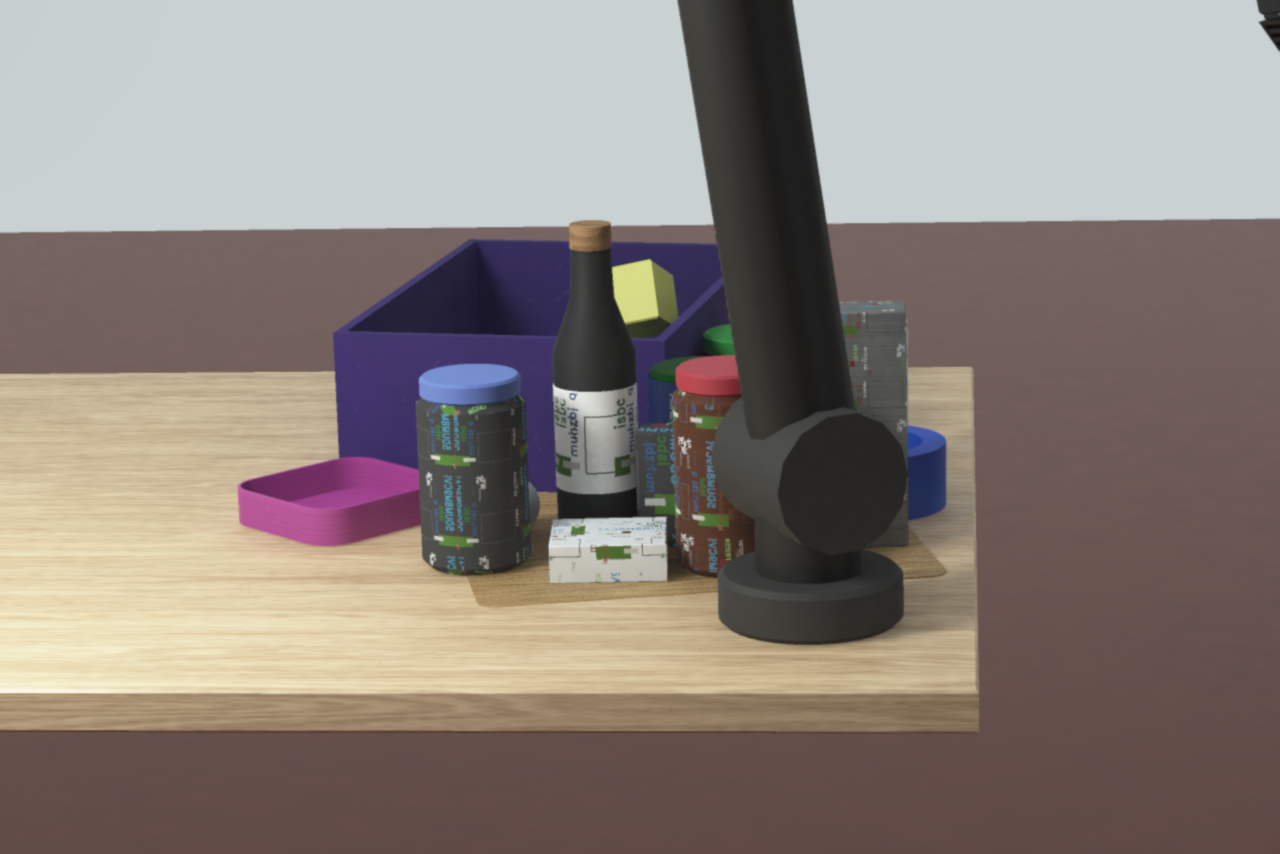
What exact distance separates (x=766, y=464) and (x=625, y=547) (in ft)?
0.630

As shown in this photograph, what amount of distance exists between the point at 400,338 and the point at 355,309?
3849 millimetres

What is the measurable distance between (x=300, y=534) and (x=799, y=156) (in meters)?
0.541

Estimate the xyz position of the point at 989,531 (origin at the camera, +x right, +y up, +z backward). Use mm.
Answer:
(484, -145, -5015)

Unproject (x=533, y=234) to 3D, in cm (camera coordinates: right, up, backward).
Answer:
(-21.3, 38.5, -725.2)

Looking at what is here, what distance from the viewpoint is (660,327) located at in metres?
2.928

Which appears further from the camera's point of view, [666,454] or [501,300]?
[501,300]

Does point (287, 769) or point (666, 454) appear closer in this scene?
point (666, 454)

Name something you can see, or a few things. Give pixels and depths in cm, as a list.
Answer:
- tray (332,501): 273.7 cm
- bottle (594,388): 257.4 cm

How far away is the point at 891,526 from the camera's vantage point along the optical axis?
101.55 inches

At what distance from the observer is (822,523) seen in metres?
2.350

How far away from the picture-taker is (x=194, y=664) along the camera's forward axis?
2360 mm

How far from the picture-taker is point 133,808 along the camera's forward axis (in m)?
4.005

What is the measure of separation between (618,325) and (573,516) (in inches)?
5.60

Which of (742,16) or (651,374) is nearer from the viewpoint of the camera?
(742,16)

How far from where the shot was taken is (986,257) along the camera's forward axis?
6.898 m

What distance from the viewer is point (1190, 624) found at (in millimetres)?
4566

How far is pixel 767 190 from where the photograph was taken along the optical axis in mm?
2304
